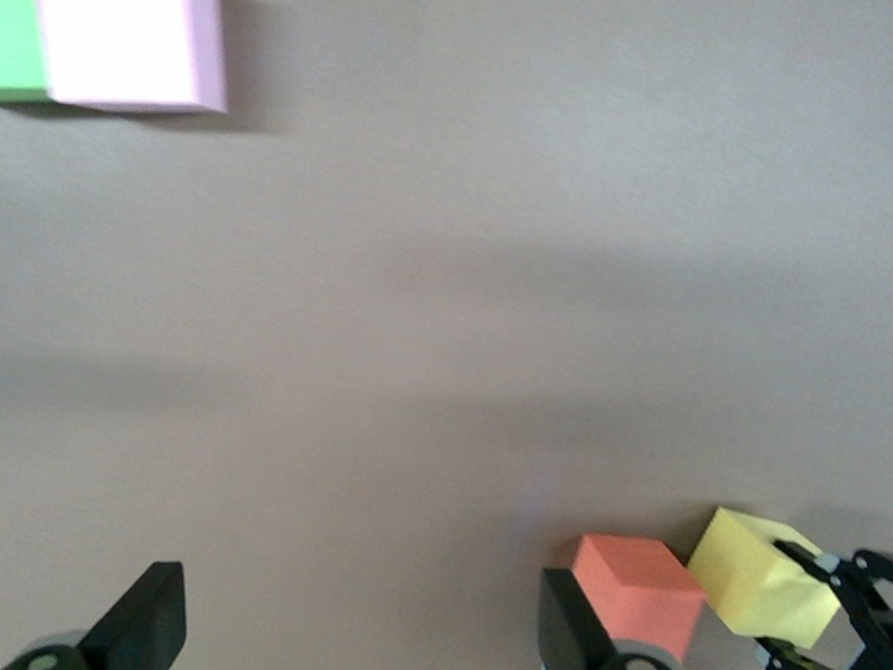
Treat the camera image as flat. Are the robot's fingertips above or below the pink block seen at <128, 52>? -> The robot's fingertips appear below the pink block seen at <128, 52> in the camera image.
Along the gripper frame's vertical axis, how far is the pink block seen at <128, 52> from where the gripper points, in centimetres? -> Go 18.7 centimetres up.
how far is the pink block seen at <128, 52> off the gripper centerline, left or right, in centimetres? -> 10.4 centimetres to the left or so.
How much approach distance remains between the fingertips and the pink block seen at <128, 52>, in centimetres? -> I'd say 10.2 centimetres.
